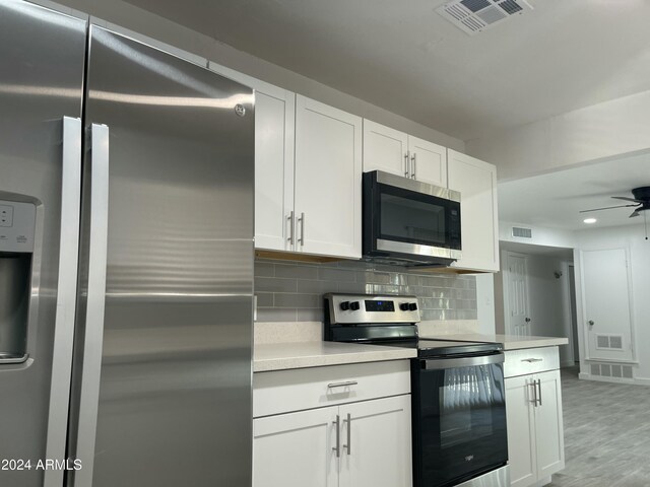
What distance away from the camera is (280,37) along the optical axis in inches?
94.0

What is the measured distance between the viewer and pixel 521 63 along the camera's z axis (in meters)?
2.66

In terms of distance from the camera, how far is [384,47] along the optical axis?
2.48m

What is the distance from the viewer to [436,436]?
2.24m

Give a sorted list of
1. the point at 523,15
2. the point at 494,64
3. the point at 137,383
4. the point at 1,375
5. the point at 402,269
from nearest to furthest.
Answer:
the point at 1,375 → the point at 137,383 → the point at 523,15 → the point at 494,64 → the point at 402,269

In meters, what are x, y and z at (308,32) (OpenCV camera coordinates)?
(-0.08, -1.00, 2.35)

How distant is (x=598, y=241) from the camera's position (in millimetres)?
8164

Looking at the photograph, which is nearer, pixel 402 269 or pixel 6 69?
pixel 6 69

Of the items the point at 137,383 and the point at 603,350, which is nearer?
the point at 137,383

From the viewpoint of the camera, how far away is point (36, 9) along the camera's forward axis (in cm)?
110

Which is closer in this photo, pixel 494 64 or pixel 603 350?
pixel 494 64

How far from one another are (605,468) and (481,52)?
310 centimetres

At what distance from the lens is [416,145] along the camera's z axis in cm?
292

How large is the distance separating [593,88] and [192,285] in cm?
277

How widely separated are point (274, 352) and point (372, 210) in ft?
3.04

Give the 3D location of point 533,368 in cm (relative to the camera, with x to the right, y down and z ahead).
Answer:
(129, 78, 306)

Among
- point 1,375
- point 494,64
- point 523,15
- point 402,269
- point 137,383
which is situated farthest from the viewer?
point 402,269

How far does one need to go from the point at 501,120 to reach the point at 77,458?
3287 millimetres

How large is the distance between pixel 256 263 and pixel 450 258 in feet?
3.87

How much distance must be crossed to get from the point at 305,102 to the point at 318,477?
1.63m

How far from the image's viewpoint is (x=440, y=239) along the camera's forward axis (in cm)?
290

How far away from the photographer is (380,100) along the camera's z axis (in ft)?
10.3

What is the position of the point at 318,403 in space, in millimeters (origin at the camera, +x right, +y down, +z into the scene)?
(-25, 603, 1861)
